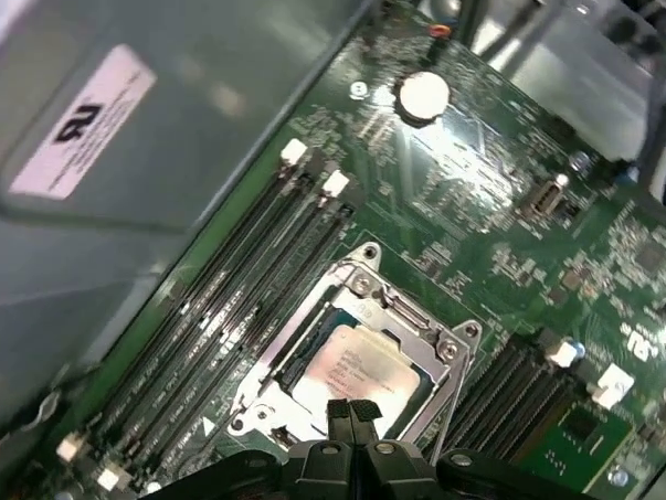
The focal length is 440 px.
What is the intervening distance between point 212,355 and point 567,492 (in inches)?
5.44

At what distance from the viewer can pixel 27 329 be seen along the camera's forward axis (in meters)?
0.114

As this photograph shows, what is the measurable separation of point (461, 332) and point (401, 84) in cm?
11.0

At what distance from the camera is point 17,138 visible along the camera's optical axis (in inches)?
2.53

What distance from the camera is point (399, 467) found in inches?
4.02

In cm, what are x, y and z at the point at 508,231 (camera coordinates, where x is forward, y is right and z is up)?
(19.2, 7.6, 0.8)

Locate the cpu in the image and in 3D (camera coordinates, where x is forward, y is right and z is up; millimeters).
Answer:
[362,372], at (182, 12, -51)

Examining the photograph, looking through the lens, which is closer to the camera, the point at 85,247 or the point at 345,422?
the point at 85,247

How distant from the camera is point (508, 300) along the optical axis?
0.630 feet

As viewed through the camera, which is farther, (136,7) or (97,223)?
(97,223)

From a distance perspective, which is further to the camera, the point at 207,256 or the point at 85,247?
the point at 207,256

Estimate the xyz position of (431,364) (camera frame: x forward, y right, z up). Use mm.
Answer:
(184, 41, -48)

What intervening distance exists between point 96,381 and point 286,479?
0.121 m

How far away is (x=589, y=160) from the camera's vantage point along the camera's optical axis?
192 millimetres

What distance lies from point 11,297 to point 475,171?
0.170 meters

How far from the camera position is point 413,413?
18.7 centimetres

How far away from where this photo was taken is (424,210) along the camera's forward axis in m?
0.190

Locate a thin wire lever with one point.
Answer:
(448, 408)

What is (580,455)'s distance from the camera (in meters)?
0.168

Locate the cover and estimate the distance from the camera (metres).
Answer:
[444,342], 0.185 metres
